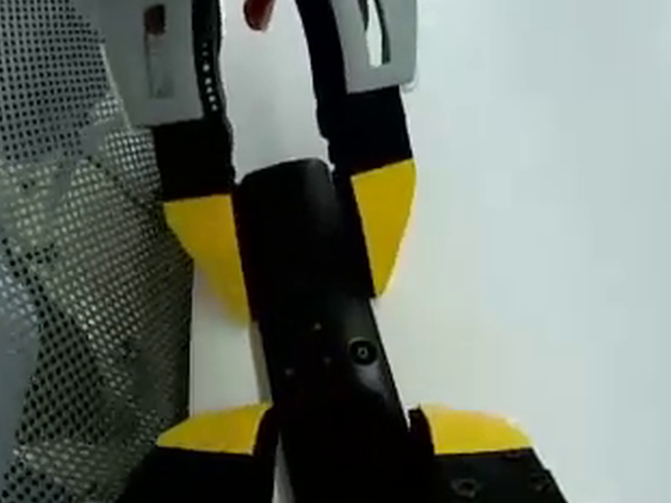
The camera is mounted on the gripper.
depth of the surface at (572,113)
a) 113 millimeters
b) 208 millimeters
b)
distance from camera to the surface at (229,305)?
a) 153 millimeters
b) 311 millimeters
a)
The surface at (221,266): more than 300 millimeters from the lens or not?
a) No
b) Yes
a)
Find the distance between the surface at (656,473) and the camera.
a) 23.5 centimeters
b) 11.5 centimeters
b)
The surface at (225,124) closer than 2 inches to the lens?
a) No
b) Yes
a)
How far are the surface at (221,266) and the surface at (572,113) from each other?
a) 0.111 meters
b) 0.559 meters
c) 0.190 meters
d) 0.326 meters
c)
